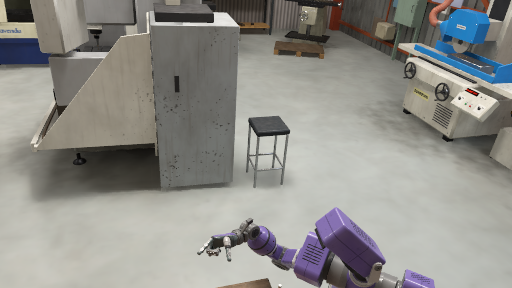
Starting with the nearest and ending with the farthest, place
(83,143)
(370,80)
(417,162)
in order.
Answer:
1. (83,143)
2. (417,162)
3. (370,80)

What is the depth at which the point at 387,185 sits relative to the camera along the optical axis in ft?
13.618

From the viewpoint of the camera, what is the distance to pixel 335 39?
32.926ft

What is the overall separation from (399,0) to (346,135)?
14.354ft

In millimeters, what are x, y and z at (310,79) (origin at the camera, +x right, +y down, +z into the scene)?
(1011, -1197, 7078)

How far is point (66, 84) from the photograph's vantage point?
11.362ft

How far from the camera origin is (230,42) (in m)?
3.221

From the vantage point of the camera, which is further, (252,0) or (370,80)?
(252,0)

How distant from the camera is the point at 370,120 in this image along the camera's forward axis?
563.2 cm

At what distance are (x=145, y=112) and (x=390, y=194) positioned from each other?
2600 millimetres

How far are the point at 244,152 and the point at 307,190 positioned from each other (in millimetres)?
980

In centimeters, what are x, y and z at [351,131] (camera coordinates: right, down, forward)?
(131.8, -17.3, 526.5)

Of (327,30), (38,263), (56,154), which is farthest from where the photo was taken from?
(327,30)

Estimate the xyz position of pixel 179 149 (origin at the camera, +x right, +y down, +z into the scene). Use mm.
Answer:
(-721, 52, 3596)

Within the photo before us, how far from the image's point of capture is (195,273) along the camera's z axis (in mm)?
2917

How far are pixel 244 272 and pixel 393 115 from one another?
3908mm

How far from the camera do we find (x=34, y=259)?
2933 millimetres

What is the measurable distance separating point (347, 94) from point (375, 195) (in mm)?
2914

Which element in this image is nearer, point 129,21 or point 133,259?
point 133,259

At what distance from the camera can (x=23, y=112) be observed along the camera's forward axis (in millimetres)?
5113

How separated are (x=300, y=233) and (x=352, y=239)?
7.299ft

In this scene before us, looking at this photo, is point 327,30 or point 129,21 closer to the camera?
point 129,21

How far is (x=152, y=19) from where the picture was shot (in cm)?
317.4
